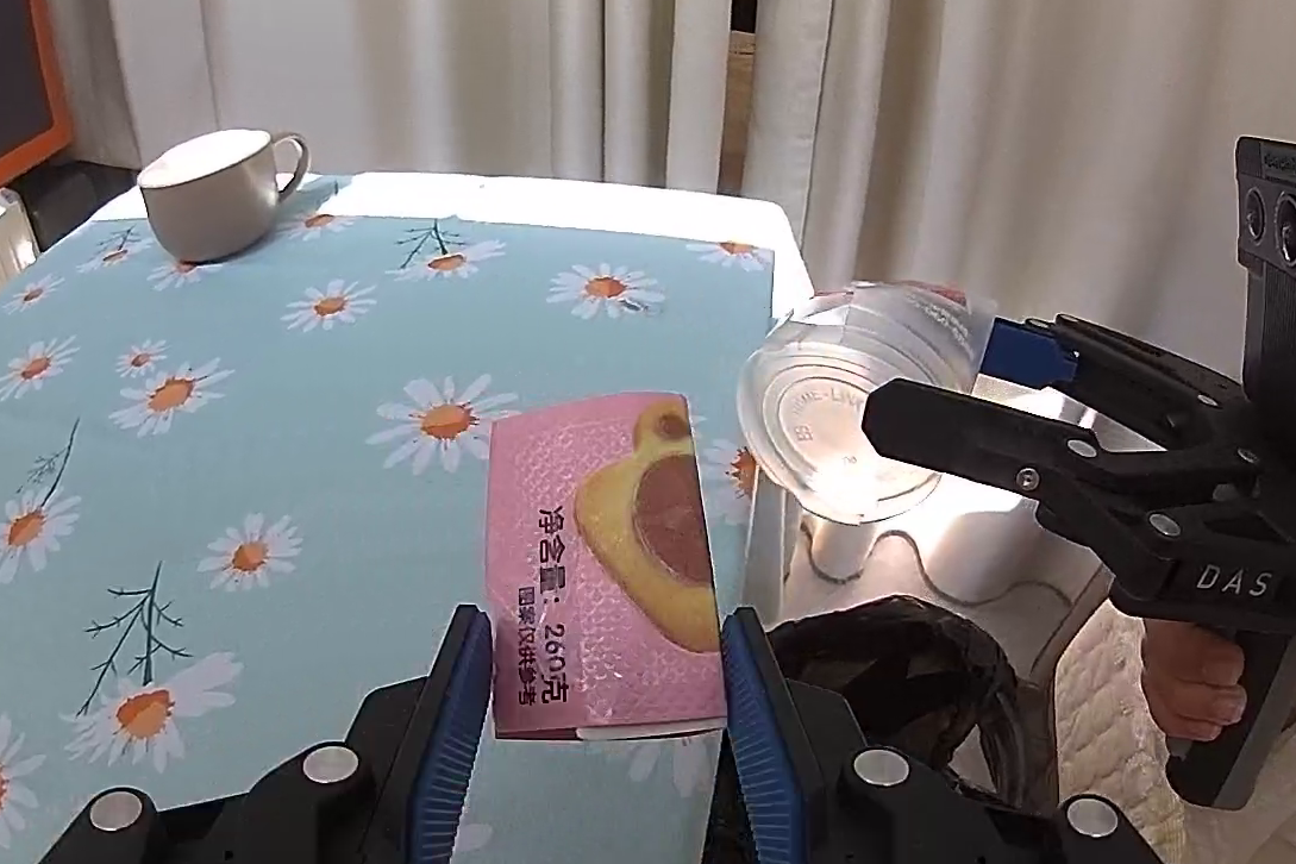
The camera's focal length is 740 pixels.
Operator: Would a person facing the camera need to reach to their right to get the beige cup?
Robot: yes
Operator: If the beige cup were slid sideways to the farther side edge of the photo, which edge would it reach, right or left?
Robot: right
